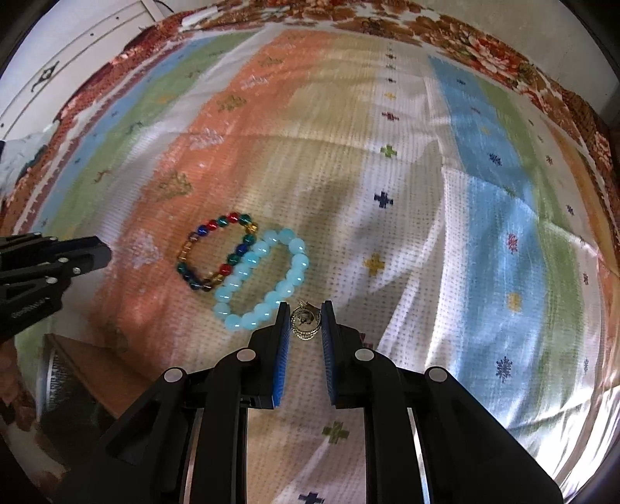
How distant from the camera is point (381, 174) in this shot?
19.1cm

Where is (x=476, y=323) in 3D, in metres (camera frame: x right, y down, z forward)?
(0.129, 0.053, 0.145)

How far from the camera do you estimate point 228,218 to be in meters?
0.179

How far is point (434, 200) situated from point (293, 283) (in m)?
0.135

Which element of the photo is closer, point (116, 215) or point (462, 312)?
point (462, 312)

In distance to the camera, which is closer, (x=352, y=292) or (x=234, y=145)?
(x=352, y=292)

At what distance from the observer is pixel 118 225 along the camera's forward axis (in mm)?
179

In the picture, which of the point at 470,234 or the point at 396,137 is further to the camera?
the point at 396,137

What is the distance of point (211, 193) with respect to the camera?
0.632 ft

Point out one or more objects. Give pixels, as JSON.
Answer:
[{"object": "gold earring", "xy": [305, 322]}]

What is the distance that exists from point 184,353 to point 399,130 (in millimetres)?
281

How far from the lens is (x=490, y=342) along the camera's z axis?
139mm

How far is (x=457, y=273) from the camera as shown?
158 millimetres

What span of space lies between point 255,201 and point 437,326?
168 mm

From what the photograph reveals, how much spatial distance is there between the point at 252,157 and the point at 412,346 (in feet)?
0.670

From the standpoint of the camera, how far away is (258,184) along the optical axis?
0.632 ft

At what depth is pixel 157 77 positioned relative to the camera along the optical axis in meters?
0.305

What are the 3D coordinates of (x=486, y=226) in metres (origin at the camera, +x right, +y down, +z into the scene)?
(0.159, -0.025, 0.170)
